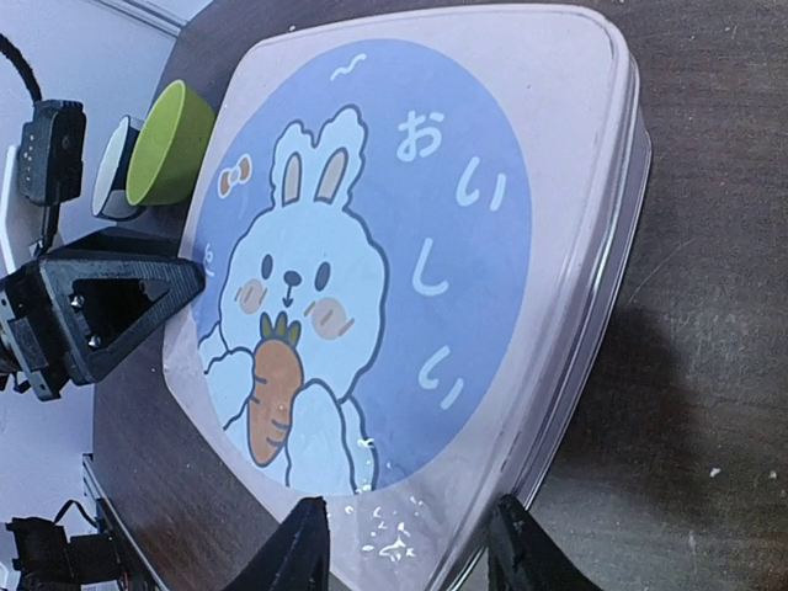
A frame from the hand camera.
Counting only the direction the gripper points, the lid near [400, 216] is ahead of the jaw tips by 5.1 cm.
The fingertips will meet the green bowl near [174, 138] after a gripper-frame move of 17.0 cm to the left, 8.6 cm up and 22.5 cm forward.
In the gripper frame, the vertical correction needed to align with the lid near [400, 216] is 6.0 cm up.
